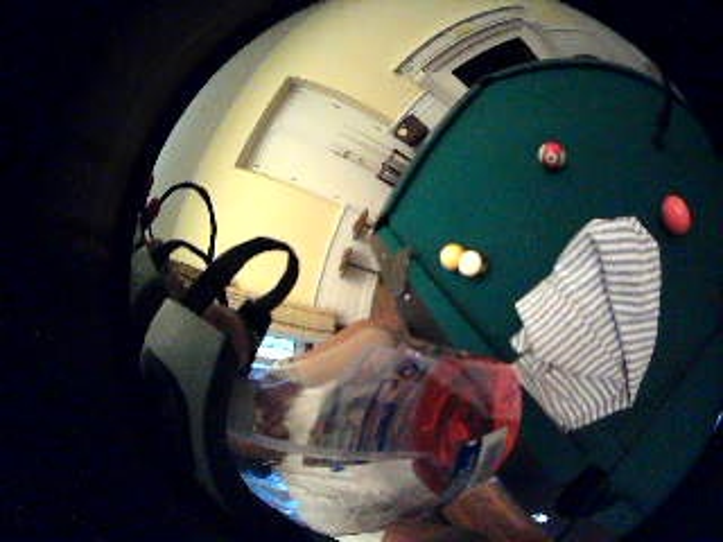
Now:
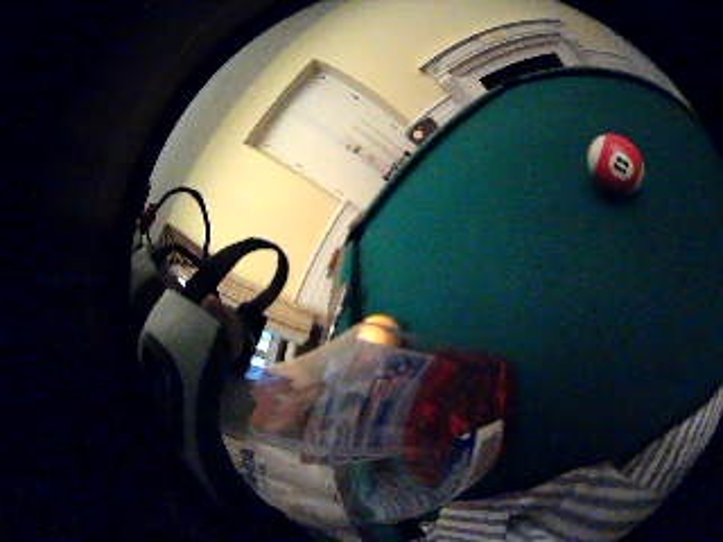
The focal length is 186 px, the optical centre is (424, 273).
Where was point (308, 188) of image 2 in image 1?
[306, 198]
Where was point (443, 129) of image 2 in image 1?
[440, 130]
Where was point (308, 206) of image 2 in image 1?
[310, 215]
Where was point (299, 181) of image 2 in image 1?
[296, 193]
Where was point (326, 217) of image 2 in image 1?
[329, 222]
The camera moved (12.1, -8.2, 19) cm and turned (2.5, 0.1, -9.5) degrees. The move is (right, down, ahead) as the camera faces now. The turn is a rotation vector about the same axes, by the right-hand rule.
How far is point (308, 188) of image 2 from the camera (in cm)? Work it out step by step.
Match in image 1: (306, 198)
Lens distortion: too large to triangulate
Depth by eye ~ 240.7 cm
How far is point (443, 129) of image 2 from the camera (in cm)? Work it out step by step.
Match in image 1: (440, 130)
Lens distortion: too large to triangulate
Depth by eye ~ 62.1 cm
